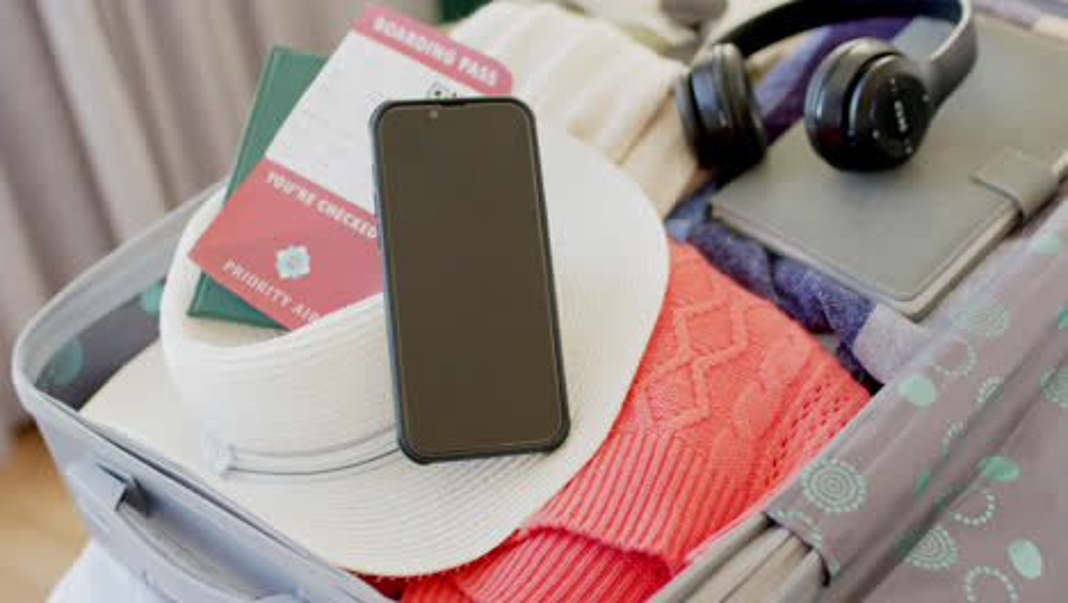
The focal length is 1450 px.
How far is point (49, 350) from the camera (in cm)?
68.7
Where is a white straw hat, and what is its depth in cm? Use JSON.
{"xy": [341, 394], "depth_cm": 61.8}
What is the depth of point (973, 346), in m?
0.589
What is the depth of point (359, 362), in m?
0.616
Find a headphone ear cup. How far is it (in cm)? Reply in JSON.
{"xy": [838, 97], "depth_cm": 69.4}
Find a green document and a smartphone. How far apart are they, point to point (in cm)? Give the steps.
Green document: at (249, 154), depth: about 69.2 cm
Smartphone: at (466, 277), depth: about 62.1 cm
Offset across the image: about 12.3 cm
Depth offset = 69.2 - 62.1 = 7.1 cm
Straight-line distance = sqrt(offset across the image^2 + depth offset^2) = sqrt(12.3^2 + 7.1^2) = 14.2 cm
